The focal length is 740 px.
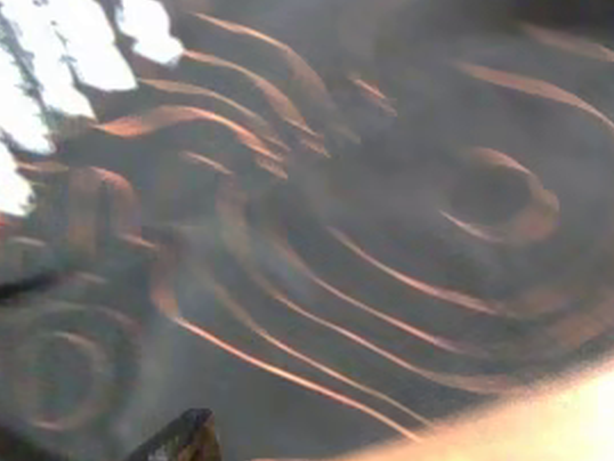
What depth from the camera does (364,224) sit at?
19.9 centimetres

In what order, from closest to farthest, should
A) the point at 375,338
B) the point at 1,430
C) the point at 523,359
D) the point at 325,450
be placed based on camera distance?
the point at 523,359 → the point at 375,338 → the point at 325,450 → the point at 1,430

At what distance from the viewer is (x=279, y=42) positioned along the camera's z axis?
0.203 metres

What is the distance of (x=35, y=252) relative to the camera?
1.018ft

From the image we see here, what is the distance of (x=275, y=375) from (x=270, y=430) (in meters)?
0.019

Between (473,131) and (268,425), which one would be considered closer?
(473,131)

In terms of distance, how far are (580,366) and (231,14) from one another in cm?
13.4

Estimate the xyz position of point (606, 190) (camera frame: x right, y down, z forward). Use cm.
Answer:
(6.5, -0.9, 15.3)

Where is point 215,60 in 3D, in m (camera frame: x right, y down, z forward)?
(-0.026, -0.050, 0.221)

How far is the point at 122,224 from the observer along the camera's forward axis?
0.269 metres

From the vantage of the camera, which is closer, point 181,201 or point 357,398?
point 357,398

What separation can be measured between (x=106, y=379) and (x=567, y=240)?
0.196m

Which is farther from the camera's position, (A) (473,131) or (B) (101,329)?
(B) (101,329)

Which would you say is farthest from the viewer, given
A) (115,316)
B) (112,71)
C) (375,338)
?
(115,316)

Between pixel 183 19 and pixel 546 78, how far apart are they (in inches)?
4.63

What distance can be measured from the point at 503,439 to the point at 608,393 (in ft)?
0.108

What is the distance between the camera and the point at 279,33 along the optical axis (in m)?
0.203

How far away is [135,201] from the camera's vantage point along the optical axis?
0.857 ft

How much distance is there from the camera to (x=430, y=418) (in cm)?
19.8

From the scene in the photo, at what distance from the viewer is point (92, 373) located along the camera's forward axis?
301 millimetres

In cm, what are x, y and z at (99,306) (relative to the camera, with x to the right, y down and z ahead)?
(-7.5, 2.8, 28.9)

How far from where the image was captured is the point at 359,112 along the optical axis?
19.1 centimetres

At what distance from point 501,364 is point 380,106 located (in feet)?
0.234
